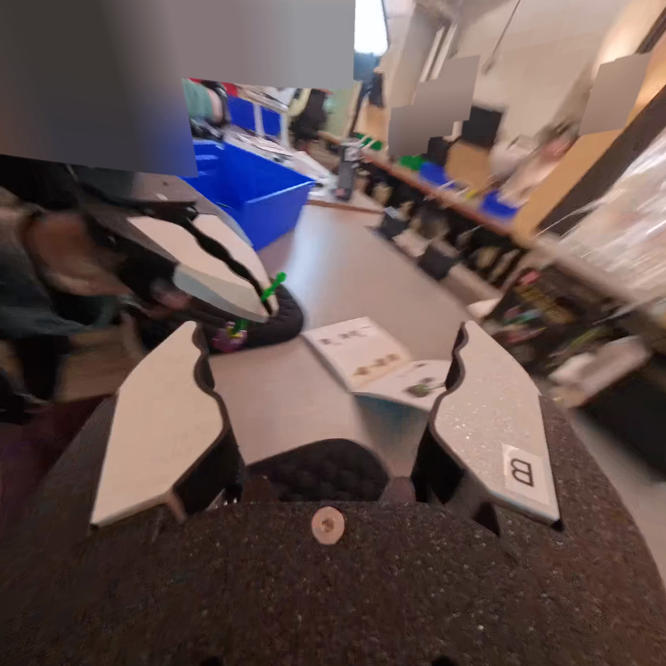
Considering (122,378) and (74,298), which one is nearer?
(74,298)

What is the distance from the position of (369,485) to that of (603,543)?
0.611 feet

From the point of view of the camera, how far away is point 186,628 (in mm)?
39

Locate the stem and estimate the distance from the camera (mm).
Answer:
(273, 286), 169 mm

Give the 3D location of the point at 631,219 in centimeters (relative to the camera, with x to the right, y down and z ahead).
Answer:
(46.0, -17.5, 43.1)

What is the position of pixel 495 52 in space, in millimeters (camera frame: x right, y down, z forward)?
(2401, -4140, 4119)

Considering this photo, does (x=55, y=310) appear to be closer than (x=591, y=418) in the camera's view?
Yes

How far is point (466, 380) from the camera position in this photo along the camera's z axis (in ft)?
0.288

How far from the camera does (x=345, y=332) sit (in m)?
0.386

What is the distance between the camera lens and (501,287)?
2026 millimetres

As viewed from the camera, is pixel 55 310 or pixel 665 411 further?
pixel 665 411

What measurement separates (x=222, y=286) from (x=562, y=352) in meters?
0.493

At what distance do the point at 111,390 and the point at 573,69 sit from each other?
5671mm

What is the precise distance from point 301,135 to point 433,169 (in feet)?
9.203

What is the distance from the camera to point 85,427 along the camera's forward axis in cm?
7.1

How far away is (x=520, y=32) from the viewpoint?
3854 mm

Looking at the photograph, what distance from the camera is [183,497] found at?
2.39 inches

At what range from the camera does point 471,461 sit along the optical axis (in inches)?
2.54
